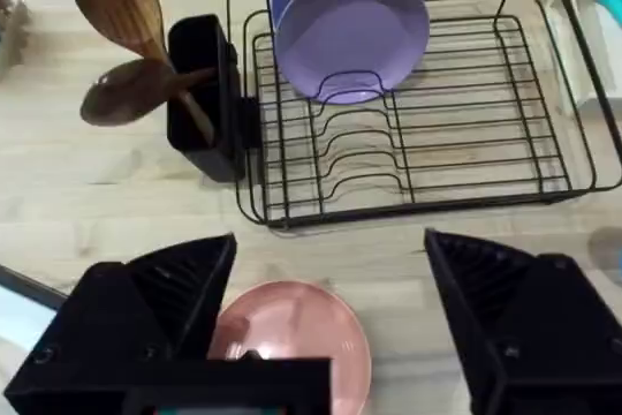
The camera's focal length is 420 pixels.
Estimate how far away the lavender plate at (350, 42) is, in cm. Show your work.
Actual span: about 17.3 cm
Edges: (275, 51), (423, 51)
Span in pixels = 423 - 275 = 148 px
Depth = focal length * actual span / span in pixels = 420 * 17.3 / 148 = 49.1 cm
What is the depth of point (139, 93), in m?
0.313
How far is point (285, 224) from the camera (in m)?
0.483
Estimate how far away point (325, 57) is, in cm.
49.8
